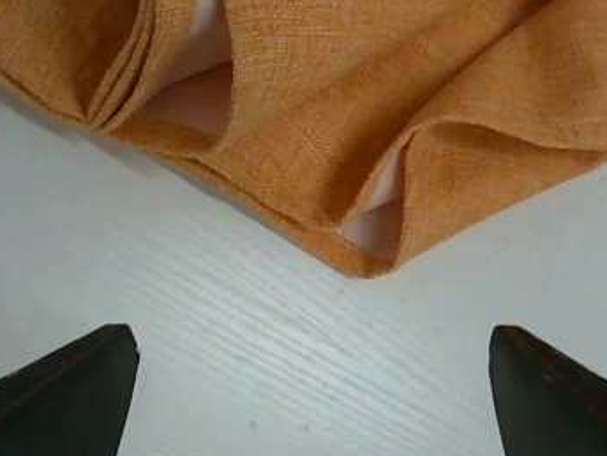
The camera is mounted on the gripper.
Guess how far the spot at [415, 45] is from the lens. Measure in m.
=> Approximately 0.318m.
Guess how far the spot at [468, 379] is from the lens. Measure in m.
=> Approximately 0.324m.
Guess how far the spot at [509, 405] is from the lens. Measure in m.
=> Approximately 0.131m.
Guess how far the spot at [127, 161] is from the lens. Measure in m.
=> Approximately 0.274m.
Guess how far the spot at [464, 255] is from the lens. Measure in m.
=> Approximately 0.332m.
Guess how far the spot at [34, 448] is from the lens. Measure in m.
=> Approximately 0.101m.
